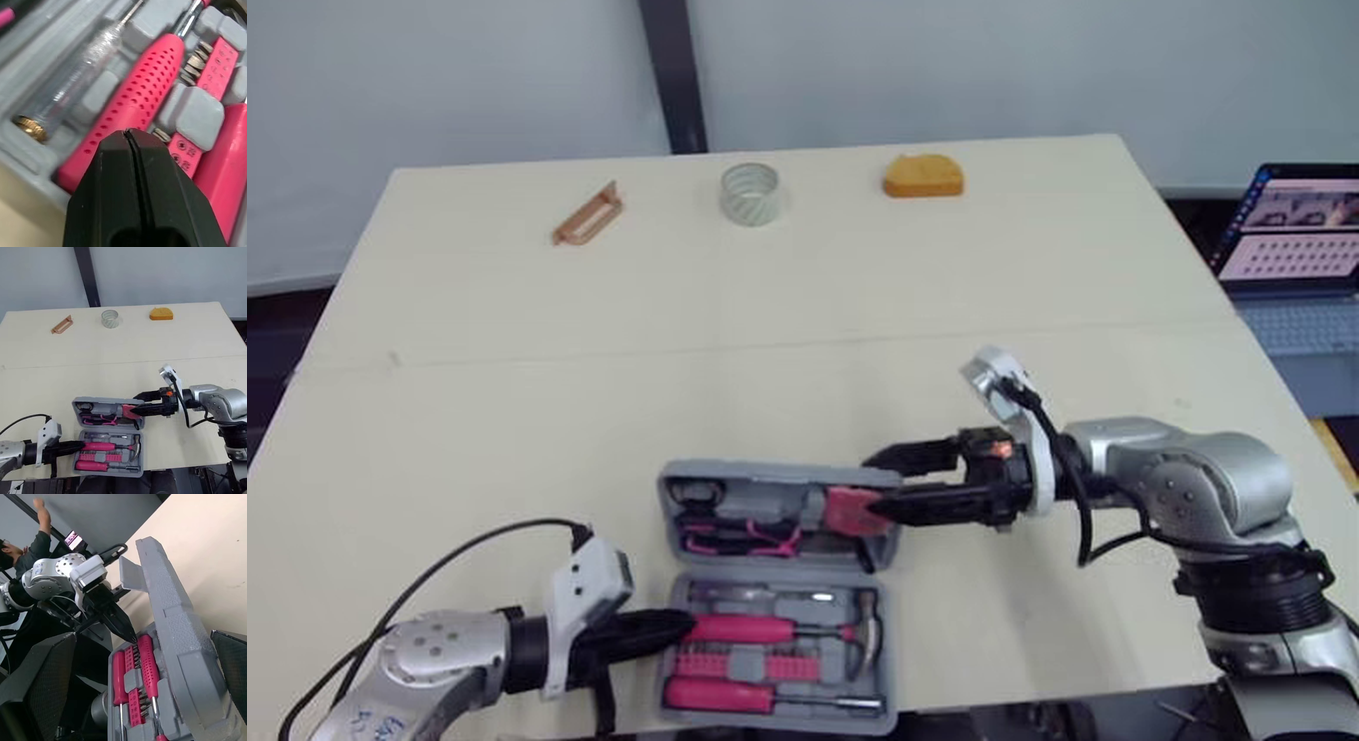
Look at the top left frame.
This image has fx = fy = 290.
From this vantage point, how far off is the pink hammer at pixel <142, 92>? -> 12.8 cm
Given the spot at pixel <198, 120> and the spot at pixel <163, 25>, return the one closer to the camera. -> The spot at pixel <198, 120>
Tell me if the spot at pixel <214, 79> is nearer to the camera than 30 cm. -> Yes
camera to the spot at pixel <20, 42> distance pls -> 11.7 cm
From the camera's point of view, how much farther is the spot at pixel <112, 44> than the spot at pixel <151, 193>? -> 7.8 cm
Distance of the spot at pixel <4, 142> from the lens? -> 10.0 cm
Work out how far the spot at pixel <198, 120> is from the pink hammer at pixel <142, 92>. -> 2.8 cm
